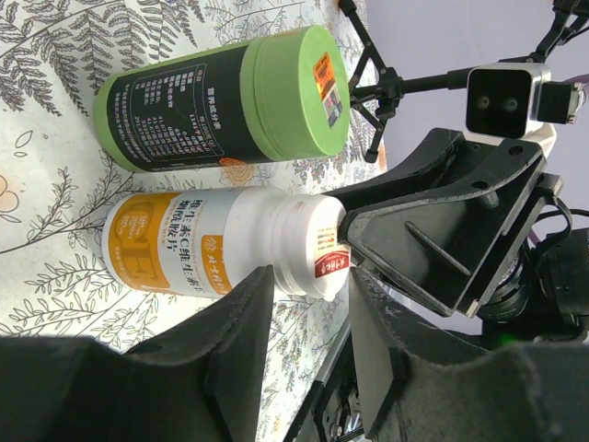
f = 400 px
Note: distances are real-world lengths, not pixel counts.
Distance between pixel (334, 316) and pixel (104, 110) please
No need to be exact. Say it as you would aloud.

Thirty-two centimetres

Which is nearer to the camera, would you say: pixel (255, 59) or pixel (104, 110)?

Pixel (255, 59)

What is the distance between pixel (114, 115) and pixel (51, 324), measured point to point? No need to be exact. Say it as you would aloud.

Nine centimetres

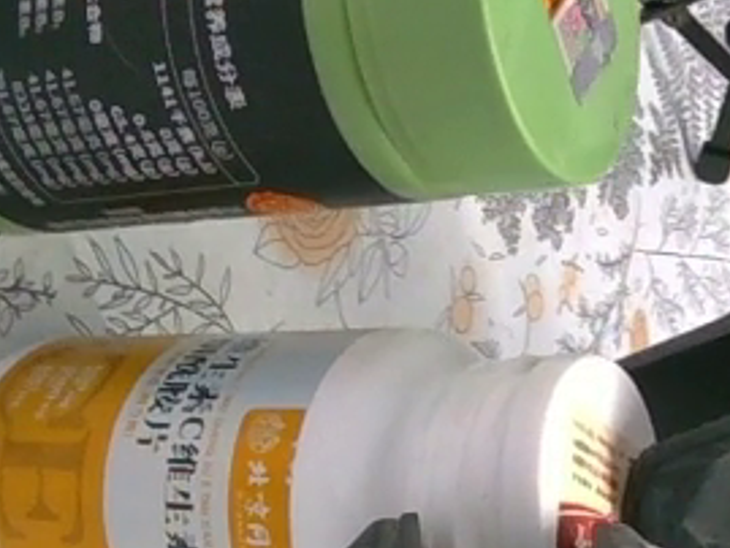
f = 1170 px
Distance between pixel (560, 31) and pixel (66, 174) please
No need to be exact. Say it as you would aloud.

Eight centimetres

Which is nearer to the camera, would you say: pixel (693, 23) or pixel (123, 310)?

Pixel (123, 310)

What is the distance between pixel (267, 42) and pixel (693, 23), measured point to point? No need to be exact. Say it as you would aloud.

Thirty-three centimetres

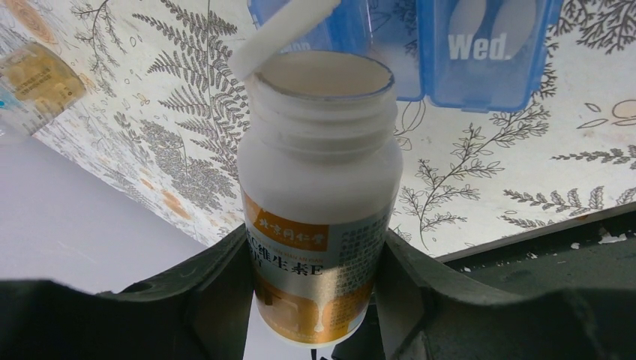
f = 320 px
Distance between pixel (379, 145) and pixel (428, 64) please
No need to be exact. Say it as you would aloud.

Three centimetres

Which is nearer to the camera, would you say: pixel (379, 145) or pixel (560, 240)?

Pixel (379, 145)

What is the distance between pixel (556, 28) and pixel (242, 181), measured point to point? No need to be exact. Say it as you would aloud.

Ten centimetres

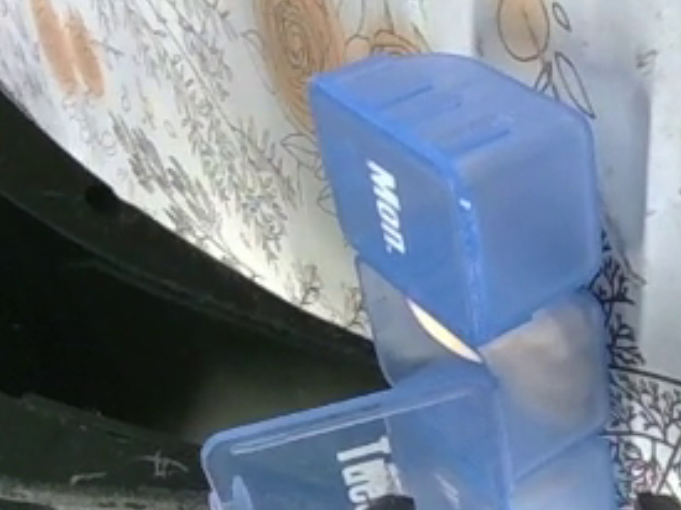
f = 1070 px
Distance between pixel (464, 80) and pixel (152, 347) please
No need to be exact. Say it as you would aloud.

Eight centimetres

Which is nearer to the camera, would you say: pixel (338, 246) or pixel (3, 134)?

Pixel (3, 134)

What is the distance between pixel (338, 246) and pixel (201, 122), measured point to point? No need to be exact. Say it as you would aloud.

Seven centimetres

